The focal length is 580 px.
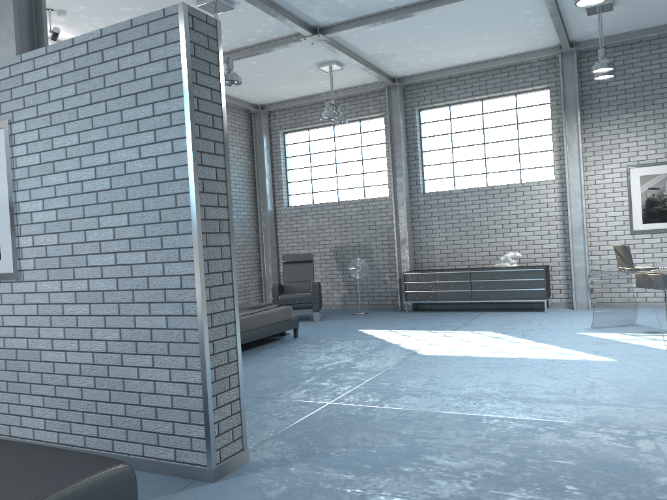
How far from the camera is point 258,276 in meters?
11.3

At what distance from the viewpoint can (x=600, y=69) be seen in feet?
23.5

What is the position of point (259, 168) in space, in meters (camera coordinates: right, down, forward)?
(-1.44, -1.59, 11.29)

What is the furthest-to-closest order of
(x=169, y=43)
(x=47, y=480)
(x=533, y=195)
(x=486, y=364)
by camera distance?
(x=533, y=195) → (x=486, y=364) → (x=169, y=43) → (x=47, y=480)

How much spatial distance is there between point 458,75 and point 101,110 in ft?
24.7

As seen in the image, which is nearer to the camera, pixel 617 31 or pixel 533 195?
pixel 617 31

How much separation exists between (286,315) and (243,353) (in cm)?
93

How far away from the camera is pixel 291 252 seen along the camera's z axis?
37.0ft

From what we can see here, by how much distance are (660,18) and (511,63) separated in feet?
6.76

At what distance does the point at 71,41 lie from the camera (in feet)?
11.1

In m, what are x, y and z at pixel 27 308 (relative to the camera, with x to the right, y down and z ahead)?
(-1.93, 0.37, 3.65)

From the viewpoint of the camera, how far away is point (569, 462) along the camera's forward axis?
9.78 feet

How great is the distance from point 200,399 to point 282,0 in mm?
5031

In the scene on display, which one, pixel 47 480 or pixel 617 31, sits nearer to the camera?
pixel 47 480

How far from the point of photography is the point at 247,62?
28.3ft

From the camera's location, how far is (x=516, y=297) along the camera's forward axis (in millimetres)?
8848

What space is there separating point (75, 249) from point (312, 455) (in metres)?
1.85

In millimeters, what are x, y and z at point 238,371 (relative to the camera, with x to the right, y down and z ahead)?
(-532, 682, 3244)

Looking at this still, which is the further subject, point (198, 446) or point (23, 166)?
point (23, 166)

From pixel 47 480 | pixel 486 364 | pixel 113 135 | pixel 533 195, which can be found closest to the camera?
pixel 47 480

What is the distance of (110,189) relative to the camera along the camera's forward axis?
328cm

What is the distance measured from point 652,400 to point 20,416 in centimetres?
420

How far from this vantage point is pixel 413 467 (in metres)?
3.05
